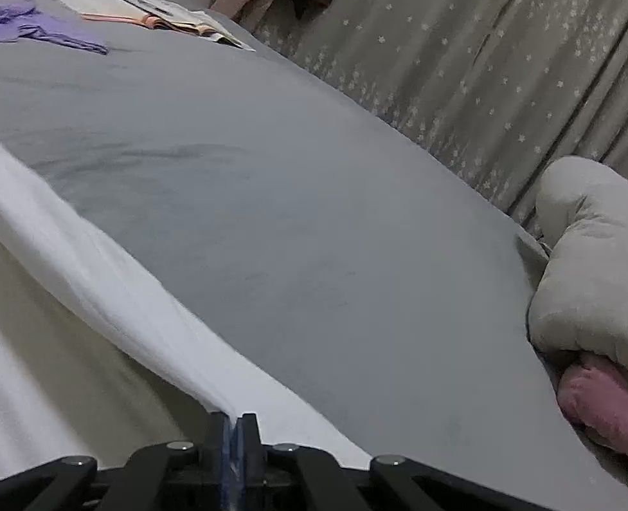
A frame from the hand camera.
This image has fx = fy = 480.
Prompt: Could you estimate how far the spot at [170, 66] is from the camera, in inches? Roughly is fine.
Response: 31 inches

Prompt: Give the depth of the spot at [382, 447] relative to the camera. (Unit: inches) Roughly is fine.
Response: 12 inches

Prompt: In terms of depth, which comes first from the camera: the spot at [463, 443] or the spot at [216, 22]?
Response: the spot at [463, 443]

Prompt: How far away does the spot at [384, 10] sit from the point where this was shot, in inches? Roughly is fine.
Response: 93 inches

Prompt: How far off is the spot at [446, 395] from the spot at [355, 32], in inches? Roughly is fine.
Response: 97 inches

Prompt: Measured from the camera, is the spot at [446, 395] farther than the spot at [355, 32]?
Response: no

